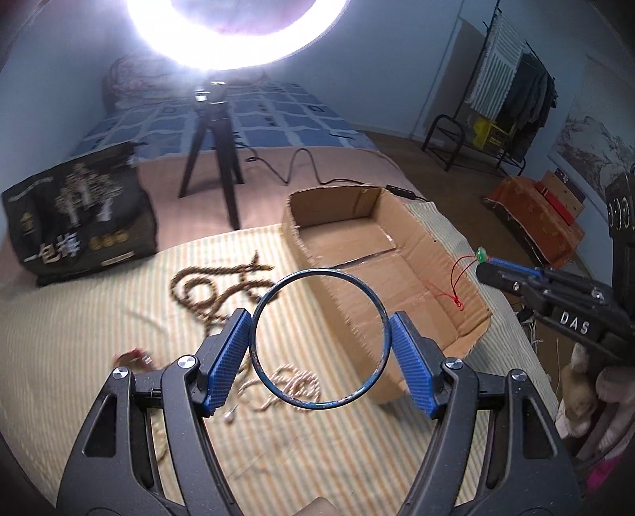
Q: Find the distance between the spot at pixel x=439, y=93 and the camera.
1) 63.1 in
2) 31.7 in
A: 1
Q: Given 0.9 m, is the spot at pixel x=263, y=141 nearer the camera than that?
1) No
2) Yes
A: 2
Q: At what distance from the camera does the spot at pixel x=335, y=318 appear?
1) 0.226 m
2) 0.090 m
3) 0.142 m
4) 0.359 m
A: 1
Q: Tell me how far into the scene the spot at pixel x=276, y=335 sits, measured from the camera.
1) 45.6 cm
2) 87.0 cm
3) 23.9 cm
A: 3
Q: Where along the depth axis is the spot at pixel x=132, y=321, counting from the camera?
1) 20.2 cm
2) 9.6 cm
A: 1
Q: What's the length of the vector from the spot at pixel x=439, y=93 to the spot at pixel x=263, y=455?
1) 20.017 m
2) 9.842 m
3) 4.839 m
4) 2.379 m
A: 4
